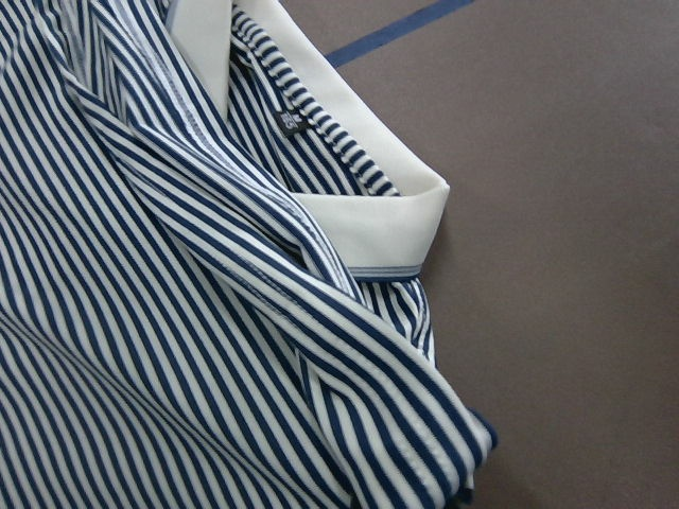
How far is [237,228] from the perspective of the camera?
20.5cm

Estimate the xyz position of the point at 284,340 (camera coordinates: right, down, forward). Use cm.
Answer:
(-2.3, 3.7, 20.4)

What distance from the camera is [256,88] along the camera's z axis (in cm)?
25.3

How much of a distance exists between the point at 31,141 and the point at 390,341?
21.1 centimetres

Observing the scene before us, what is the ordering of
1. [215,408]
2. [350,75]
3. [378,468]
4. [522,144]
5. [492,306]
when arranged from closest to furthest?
1. [378,468]
2. [215,408]
3. [492,306]
4. [522,144]
5. [350,75]

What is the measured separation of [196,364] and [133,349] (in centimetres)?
2.9

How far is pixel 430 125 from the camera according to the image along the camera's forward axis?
24.9 cm

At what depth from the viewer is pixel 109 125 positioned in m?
0.234

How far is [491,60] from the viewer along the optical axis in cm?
25.7

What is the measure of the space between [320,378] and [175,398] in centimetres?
6.5

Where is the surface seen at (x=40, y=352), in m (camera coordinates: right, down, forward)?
(-0.139, 0.046, 0.226)

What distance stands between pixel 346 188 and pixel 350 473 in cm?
12.4

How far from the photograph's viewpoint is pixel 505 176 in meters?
0.237

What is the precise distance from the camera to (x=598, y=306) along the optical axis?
21.5 cm

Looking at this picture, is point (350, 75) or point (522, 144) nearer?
point (522, 144)

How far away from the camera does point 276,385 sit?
7.81 inches

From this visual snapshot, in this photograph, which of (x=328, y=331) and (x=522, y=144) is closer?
(x=328, y=331)

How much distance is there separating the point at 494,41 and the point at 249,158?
5.68 inches

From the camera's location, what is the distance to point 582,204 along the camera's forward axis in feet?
0.753

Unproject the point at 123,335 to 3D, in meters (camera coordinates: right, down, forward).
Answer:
(-0.094, 0.036, 0.213)

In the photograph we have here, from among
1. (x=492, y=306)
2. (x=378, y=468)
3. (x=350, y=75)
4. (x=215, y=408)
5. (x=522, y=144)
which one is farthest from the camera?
(x=350, y=75)

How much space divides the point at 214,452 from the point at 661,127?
9.98 inches

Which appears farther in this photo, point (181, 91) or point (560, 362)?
point (181, 91)
